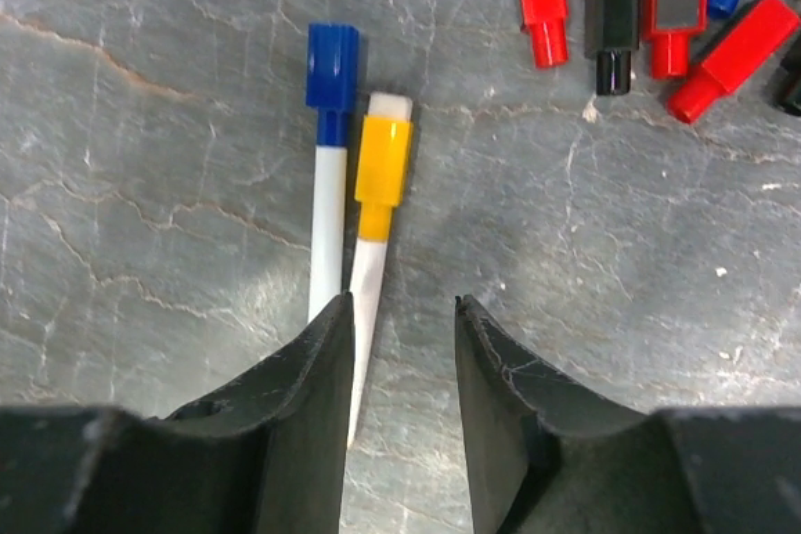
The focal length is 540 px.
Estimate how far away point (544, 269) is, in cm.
16.3
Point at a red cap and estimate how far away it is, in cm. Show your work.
Pixel: (765, 28)
Edge pixels: (717, 47), (747, 77)
Apparent span = sqrt((747 - 717)^2 + (77 - 47)^2) = 42 px
Real span: about 1.1 cm
Distance = focal length * real span / apparent span = 540 * 1.1 / 42 = 14.1 cm
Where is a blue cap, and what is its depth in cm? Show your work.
Pixel: (332, 50)
Edge pixels: (329, 146), (334, 24)
Apparent span = sqrt((334 - 329)^2 + (146 - 24)^2) = 122 px
Real span: about 3.2 cm
Distance = focal length * real span / apparent span = 540 * 3.2 / 122 = 14.2 cm
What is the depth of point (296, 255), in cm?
17.0
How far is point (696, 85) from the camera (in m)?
0.140
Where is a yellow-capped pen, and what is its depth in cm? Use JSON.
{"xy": [388, 129], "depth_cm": 14.8}
